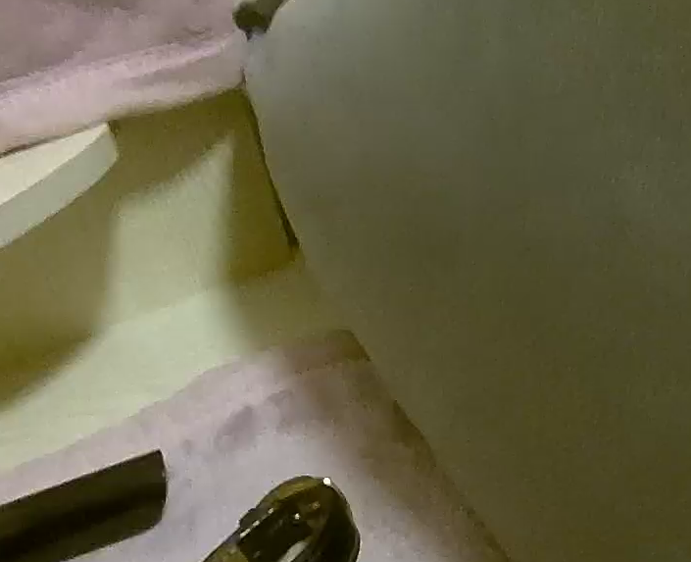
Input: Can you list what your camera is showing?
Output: I see a large smooth greyish surface, pinkish fabric, a pale yellowish panel, a whitish piece with a rounded end, a dark bar-shaped object and a shiny dark object.
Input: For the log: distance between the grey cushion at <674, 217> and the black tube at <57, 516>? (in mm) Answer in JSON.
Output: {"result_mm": 192}
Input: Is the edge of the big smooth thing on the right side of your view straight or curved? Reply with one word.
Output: Curved
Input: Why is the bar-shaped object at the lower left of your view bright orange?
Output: It isn't orange; the bar-shaped object at the lower left is black or very dark.
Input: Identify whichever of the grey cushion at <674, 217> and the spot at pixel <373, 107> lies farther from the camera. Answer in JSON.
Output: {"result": "spot at pixel <373, 107>"}
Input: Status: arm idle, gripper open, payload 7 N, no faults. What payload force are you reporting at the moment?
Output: 7 N
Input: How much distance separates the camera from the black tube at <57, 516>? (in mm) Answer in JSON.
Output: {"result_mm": 207}
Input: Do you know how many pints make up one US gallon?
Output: Eight pints
